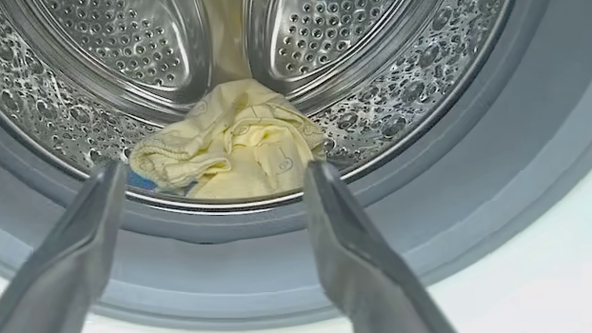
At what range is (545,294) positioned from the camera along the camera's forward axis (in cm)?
26.8

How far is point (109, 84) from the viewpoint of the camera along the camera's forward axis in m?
0.515

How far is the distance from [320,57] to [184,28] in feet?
0.518

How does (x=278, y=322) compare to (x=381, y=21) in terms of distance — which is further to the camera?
(x=381, y=21)

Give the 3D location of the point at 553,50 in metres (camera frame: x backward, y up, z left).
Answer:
(-0.201, 0.047, -0.103)

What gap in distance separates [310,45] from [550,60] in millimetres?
351

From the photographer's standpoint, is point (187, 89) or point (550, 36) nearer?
point (550, 36)

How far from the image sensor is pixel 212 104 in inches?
20.24

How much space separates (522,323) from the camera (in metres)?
0.277

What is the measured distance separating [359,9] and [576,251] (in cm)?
35.1

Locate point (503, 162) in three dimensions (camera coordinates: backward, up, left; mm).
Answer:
(-225, 3, -91)

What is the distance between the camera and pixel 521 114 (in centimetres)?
22.0

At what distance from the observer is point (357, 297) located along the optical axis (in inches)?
3.32

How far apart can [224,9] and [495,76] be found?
1.115 ft

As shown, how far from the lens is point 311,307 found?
9.99 inches

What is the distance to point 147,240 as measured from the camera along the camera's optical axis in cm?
26.1

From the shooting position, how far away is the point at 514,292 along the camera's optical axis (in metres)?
0.267

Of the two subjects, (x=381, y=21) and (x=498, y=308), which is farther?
(x=381, y=21)

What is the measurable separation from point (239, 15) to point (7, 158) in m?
0.321

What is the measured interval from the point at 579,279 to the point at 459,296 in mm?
57

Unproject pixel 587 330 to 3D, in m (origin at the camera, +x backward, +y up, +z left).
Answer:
(-0.268, -0.081, -0.145)
